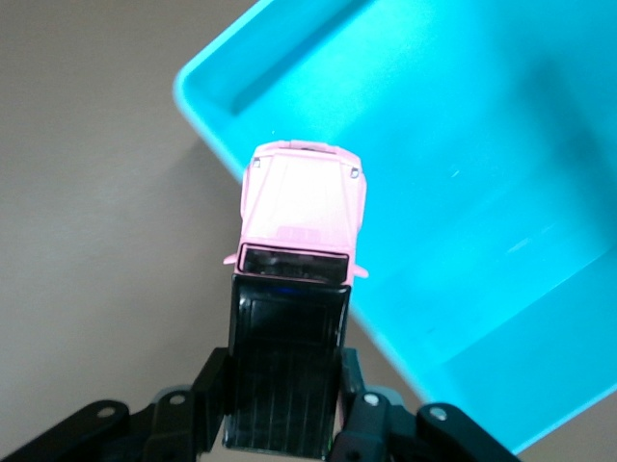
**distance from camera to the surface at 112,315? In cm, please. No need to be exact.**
29 centimeters.

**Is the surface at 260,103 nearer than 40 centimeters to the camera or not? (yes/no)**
Yes.

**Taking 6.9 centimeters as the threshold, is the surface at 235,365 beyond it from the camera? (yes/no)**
Yes.

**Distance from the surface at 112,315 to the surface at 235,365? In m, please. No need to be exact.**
0.19 meters.

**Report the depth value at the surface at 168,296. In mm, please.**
285 millimeters.

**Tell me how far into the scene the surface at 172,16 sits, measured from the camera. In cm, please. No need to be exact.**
24 centimeters.

